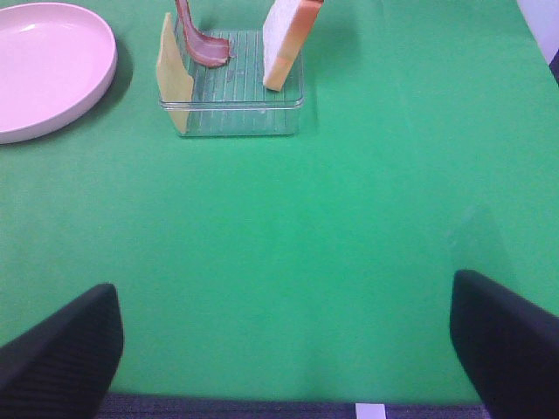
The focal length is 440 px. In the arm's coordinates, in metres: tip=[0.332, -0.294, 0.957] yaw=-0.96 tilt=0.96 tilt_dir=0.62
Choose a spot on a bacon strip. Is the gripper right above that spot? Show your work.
Bacon strip: at (206, 50)
Going straight down, the gripper lands at: (277, 417)
Gap right in the image ≈ -0.079 m
Gap up in the image ≈ 0.377 m
Image right, in the arm's axes = (cos(yaw), sin(yaw)) = (cos(-0.96), sin(-0.96)) = (0.574, -0.819)
Image up, in the arm's axes = (-sin(yaw), cos(yaw)) = (0.819, 0.574)
Move = gap right · image right + gap up · image up = -0.079 · (0.574, -0.819) + 0.377 · (0.819, 0.574) = (0.263, 0.281) m
New position = tip + move = (0.332, -0.294) + (0.263, 0.281) = (0.595, -0.013) m
Distance to move = √(0.263² + 0.281²) = 0.385 m
Lined up (within 0.02 m)? 0.385 ≥ 0.02, so no
